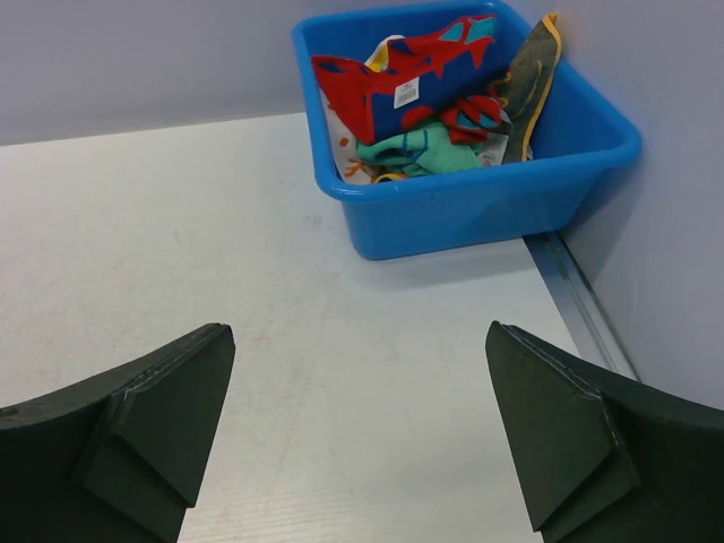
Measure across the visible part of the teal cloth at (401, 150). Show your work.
True size ≈ 11.0 cm
Edges: (359, 155), (457, 144)
Size in pixels = √((457 − 359)² + (155 − 144)²) = 99 px
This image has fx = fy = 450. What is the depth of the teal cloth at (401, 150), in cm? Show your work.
Depth = focal length × true size / size in pixels = 450 × 11.0 / 99 = 50.0 cm
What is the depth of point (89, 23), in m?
0.60
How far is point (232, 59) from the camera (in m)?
0.67
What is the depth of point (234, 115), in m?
0.74
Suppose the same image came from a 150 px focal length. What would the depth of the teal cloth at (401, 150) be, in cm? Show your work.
Depth = focal length × true size / size in pixels = 150 × 11.0 / 99 = 16.7 cm
